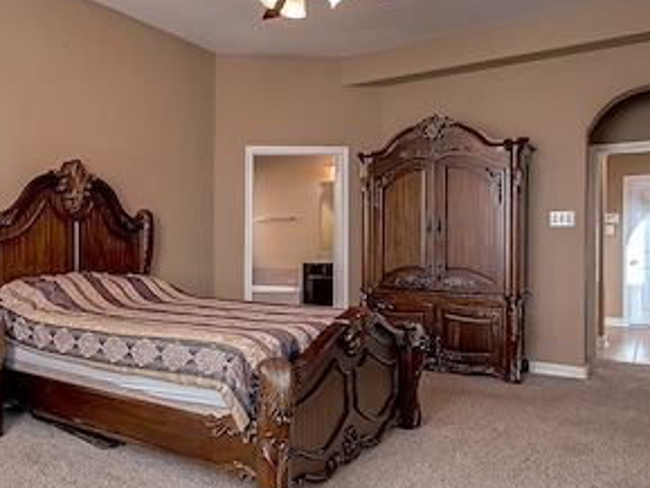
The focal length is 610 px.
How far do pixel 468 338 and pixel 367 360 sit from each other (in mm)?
2247

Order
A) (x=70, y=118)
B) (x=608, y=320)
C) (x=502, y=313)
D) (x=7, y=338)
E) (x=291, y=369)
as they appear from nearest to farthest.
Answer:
(x=291, y=369), (x=7, y=338), (x=70, y=118), (x=502, y=313), (x=608, y=320)

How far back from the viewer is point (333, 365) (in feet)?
9.40

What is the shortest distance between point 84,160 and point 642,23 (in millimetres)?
4129

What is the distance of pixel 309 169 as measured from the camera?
31.1ft

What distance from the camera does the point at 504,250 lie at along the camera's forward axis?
5271 mm

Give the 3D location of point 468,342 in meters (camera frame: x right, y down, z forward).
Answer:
(1.07, 0.79, 5.33)

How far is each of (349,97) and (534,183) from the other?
178 centimetres

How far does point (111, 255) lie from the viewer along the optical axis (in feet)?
14.1

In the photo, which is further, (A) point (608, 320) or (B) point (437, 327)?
(A) point (608, 320)

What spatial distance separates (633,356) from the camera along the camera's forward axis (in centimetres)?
667

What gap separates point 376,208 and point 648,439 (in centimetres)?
259

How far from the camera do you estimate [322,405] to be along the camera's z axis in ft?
9.05

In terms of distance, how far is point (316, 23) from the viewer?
16.7 feet

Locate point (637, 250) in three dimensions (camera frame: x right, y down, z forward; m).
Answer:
(3.77, 0.08, 8.93)

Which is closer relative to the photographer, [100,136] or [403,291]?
[100,136]

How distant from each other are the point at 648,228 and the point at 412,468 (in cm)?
685

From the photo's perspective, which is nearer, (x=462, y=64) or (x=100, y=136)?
(x=100, y=136)

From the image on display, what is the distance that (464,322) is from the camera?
5342 mm

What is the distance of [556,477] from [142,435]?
1900mm

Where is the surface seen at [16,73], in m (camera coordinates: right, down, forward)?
(-2.02, -1.13, 3.65)

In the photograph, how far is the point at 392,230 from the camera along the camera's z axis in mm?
5588

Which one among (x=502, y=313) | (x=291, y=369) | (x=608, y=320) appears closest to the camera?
(x=291, y=369)
